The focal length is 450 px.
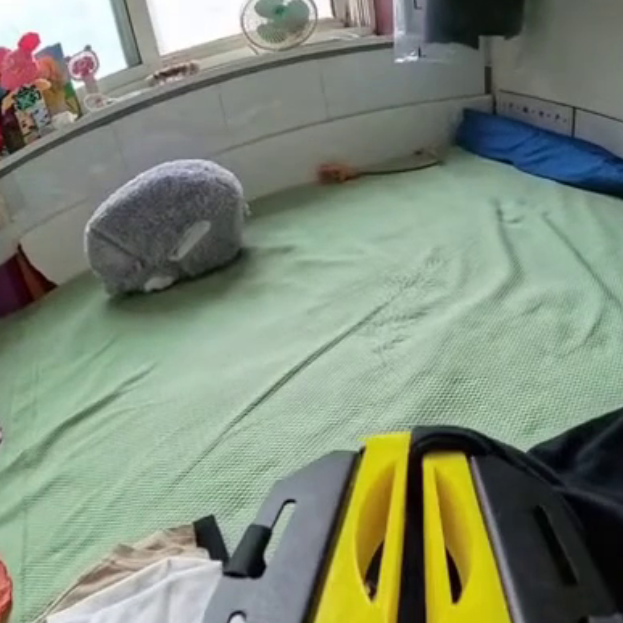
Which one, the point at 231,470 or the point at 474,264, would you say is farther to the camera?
the point at 474,264

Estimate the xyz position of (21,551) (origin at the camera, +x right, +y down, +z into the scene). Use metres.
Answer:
(-0.519, 0.348, 0.628)

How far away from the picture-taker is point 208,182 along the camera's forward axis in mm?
1137

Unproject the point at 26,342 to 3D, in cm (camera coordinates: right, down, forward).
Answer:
(-84.0, 2.9, 123.9)

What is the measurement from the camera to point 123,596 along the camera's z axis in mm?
417

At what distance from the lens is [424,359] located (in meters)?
0.73

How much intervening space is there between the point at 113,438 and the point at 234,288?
482 mm

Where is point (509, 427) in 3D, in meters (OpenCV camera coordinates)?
(0.273, 0.151, 0.571)

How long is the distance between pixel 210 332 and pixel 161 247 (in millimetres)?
327

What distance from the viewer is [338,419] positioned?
668 mm

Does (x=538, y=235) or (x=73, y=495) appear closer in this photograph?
(x=73, y=495)

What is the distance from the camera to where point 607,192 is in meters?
1.19

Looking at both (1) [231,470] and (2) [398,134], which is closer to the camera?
(1) [231,470]

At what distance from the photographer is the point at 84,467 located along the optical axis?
740mm

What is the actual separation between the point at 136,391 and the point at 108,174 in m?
0.90

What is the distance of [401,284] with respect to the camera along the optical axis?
964 millimetres

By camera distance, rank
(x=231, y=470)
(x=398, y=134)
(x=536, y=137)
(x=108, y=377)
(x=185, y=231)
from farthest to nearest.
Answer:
1. (x=398, y=134)
2. (x=536, y=137)
3. (x=185, y=231)
4. (x=108, y=377)
5. (x=231, y=470)

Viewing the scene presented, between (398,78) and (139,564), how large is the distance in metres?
1.72

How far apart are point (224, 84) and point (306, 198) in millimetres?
480

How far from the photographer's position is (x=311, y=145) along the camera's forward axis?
5.365 feet

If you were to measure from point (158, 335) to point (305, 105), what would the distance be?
0.98 m

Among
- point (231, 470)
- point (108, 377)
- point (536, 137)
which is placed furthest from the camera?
point (536, 137)

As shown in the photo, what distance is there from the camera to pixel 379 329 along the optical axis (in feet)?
2.77
